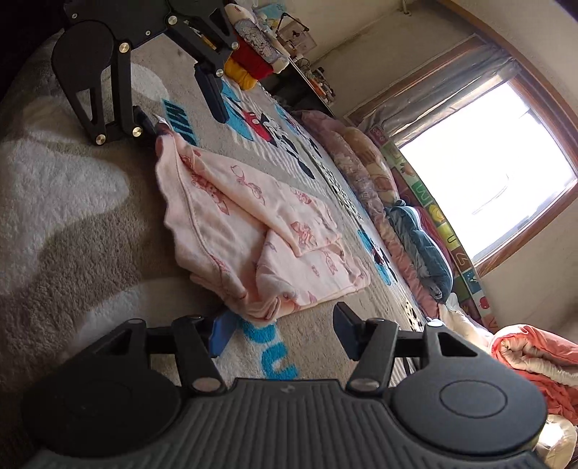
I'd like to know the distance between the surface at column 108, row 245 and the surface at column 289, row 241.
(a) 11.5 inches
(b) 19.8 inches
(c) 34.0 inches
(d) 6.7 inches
d

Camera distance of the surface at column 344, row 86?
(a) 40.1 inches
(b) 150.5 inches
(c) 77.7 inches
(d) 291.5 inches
c

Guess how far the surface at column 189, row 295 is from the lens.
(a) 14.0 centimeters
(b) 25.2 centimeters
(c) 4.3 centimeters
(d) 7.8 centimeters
a

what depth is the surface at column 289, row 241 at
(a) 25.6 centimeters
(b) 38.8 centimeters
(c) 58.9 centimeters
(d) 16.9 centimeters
a

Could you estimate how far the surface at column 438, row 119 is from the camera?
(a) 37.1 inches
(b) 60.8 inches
b

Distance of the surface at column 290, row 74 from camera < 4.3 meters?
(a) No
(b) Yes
b

